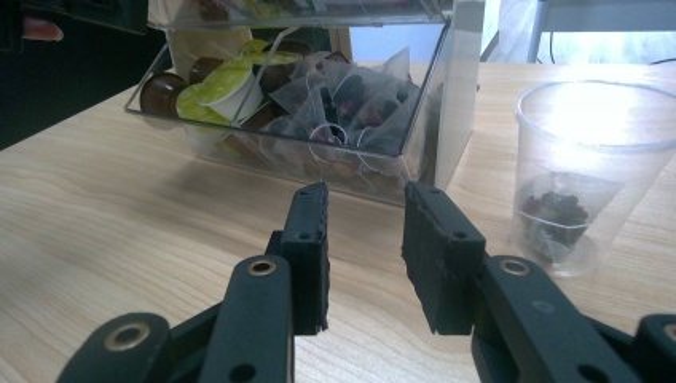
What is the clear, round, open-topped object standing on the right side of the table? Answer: A plastic cup
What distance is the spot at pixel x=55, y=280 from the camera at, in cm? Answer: ~26.0 centimeters
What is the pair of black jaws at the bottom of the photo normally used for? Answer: They are used to grip and hold objects.
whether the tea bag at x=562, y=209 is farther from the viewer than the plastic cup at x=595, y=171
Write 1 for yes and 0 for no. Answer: 1
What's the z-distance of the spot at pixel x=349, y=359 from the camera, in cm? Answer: ~18.1 centimeters
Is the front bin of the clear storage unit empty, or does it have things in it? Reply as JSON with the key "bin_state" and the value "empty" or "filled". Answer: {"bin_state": "filled"}
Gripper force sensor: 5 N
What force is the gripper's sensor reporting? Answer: The gripper's force sensor is reporting 5 N.
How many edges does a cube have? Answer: Twelve edges
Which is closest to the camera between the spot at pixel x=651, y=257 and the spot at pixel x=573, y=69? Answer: the spot at pixel x=651, y=257
